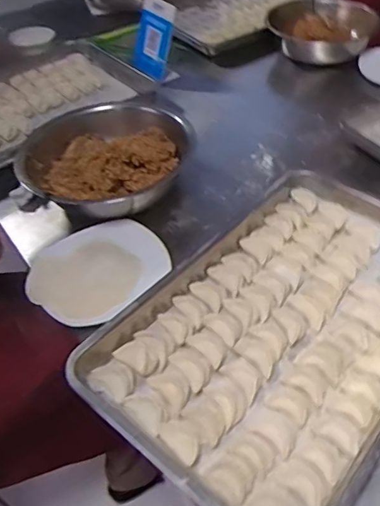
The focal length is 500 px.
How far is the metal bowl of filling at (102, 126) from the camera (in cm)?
89.9
